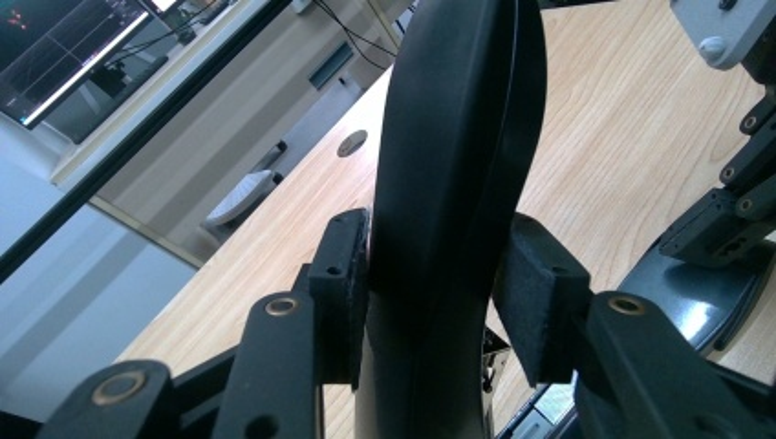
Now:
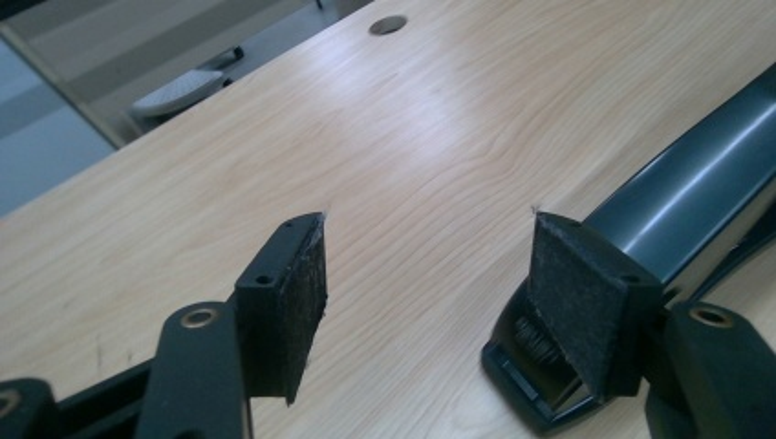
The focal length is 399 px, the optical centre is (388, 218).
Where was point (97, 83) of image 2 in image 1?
[169, 217]
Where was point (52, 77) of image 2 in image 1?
[134, 225]
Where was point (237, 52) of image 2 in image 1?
[280, 146]
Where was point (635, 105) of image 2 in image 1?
[561, 205]
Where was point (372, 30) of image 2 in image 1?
[341, 149]
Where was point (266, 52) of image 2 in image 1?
[304, 141]
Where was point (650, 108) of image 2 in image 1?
[574, 208]
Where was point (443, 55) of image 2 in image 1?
hidden
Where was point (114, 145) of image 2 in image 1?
[195, 266]
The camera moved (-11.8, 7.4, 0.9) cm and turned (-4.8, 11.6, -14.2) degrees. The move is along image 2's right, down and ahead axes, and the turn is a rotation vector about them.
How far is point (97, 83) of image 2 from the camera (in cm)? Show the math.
In image 1: (169, 217)
Lens distortion: small
Without the rotation = (169, 217) rotated by (4.8, -11.6, 14.2) degrees = (60, 108)
Shift in x = 60 − 97 = -37 px
Pixels from centre = 60 − 388 = -328 px
Depth = (focal length × move right − pixels from centre × move ahead) / shift = (399 × (-11.8) − (-328) × 0.9) / (-37) = (-4708.2 − (-295.2)) / (-37) = -4413 / (-37) = 119.3 cm
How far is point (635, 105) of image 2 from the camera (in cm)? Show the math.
In image 1: (561, 205)
Lens distortion: small
Without the rotation = (561, 205) rotated by (4.8, -11.6, 14.2) degrees = (475, 204)
Shift in x = 475 − 635 = -160 px
Pixels from centre = 475 − 388 = 87 px
Depth = (focal length × move right − pixels from centre × move ahead) / shift = (399 × (-11.8) − 87 × 0.9) / (-160) = (-4708.2 − 78.3) / (-160) = -4786.5 / (-160) = 29.9 cm
